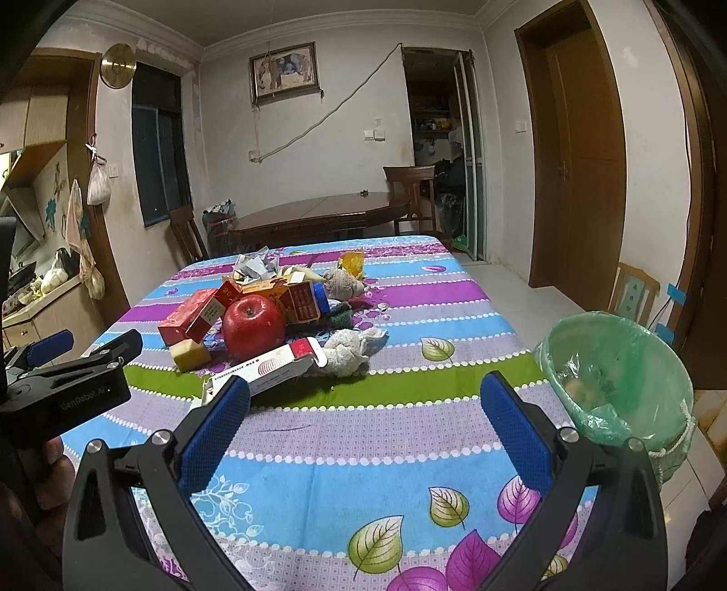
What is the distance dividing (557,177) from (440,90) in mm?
2133

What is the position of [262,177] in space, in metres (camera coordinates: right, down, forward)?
(-0.895, -1.067, 2.120)

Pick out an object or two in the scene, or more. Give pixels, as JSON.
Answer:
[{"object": "green plastic bag", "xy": [622, 386]}]

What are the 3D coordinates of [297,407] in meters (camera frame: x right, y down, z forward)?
(-0.066, 0.101, 0.246)

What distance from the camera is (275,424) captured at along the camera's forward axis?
22.7cm

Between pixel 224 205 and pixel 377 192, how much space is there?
1.28 meters

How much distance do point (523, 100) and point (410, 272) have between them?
1.99 meters

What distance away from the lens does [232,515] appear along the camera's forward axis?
0.14m

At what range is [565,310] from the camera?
1540 millimetres

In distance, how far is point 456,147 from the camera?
3002mm

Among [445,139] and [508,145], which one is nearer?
[508,145]

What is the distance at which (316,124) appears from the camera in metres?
1.94

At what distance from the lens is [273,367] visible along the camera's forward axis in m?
0.26

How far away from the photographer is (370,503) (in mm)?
155

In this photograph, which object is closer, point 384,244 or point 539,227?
point 384,244

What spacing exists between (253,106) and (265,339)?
2.45m

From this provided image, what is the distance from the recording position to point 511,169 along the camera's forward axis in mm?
1896
